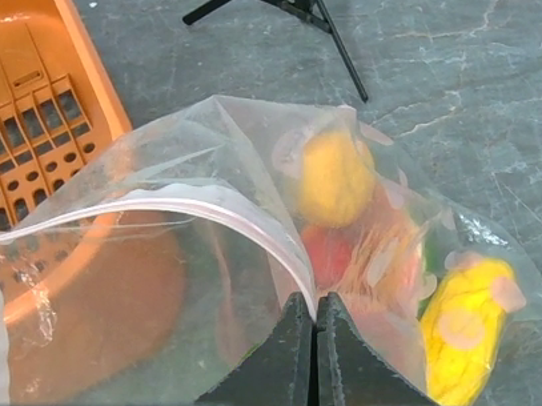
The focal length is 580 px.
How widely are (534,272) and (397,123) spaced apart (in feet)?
0.511

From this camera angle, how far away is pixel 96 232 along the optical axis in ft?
0.629

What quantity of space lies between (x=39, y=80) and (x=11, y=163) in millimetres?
78

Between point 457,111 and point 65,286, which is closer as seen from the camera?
point 65,286

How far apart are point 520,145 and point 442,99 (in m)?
0.072

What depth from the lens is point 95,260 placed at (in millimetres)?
195

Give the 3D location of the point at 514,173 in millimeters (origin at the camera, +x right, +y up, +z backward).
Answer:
(182, 22, -417)

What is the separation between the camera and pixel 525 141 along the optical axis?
1.403 ft

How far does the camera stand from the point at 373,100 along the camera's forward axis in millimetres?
467

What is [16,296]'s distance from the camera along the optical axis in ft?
0.590

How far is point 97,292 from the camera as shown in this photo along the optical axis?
0.200 metres

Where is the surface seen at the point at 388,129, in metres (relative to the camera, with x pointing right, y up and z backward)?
(0.093, 0.057, -0.451)

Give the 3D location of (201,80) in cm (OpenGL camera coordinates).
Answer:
(-5.7, 10.3, -50.3)

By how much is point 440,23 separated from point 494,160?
144 mm

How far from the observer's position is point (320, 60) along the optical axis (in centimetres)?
49.5

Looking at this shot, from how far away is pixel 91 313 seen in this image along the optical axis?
0.201 meters

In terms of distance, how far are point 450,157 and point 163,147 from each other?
11.73 inches

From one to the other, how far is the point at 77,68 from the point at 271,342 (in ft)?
1.469

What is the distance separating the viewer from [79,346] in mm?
200
